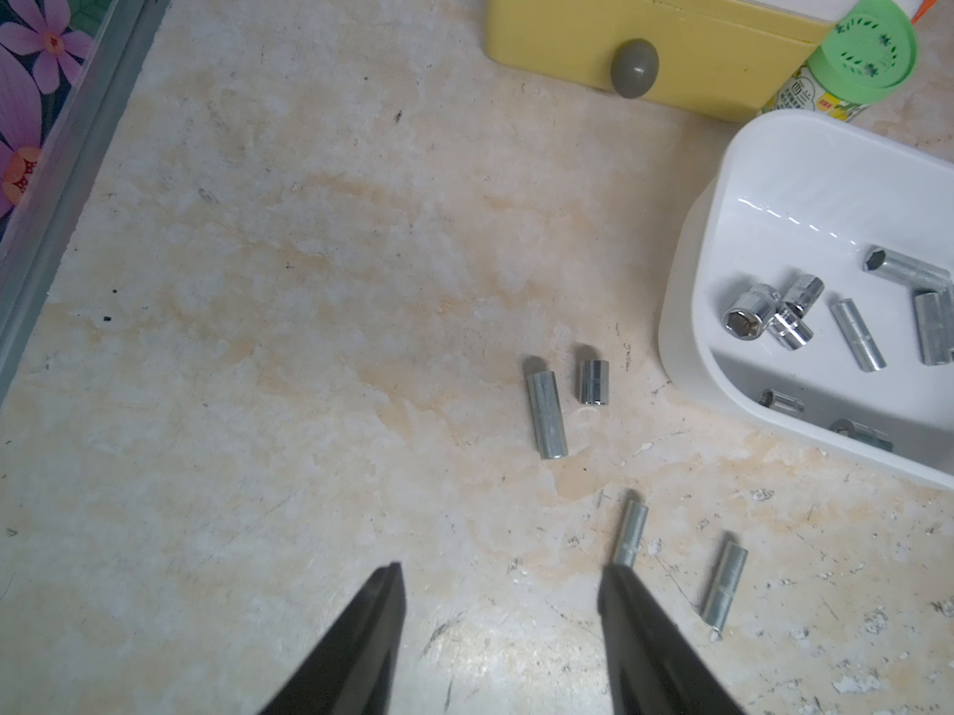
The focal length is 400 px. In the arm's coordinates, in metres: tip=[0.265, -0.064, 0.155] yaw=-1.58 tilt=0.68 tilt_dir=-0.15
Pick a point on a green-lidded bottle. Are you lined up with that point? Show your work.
Green-lidded bottle: at (866, 49)
Spot straight below the gripper: (485, 502)
Error right in the image ≈ 0.232 m
Error up in the image ≈ 0.254 m
Image right, in the arm's axes = (cos(yaw), sin(yaw)) = (cos(-1.58), sin(-1.58)) = (-0.009, -1.000)
Image up, in the arm's axes = (-sin(yaw), cos(yaw)) = (1.000, -0.009)
Move = error right × image right + error up × image up = 0.232 × (-0.009, -1.000) + 0.254 × (1.000, -0.009) = (0.252, -0.234) m
Target = tip + move = (0.265, -0.064) + (0.252, -0.234) = (0.517, -0.298) m
Length of the move = √(0.252² + (-0.234)²) = 0.344 m
Lined up (within 0.02 m)? 0.344 ≥ 0.02, so no
